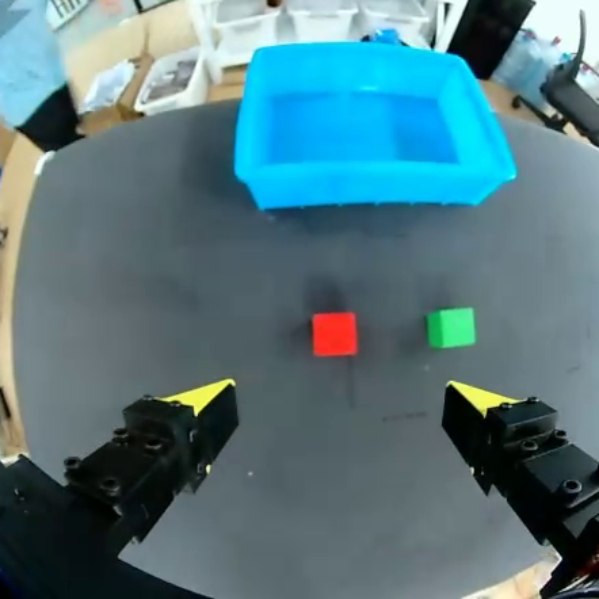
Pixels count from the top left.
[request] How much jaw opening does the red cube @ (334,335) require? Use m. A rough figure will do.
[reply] Around 0.03 m
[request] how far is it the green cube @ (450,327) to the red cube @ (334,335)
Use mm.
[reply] Around 94 mm
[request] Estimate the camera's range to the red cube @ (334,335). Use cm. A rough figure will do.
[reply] Around 21 cm
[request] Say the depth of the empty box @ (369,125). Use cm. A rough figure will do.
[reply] Around 28 cm
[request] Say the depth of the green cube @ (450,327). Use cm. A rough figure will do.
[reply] Around 22 cm
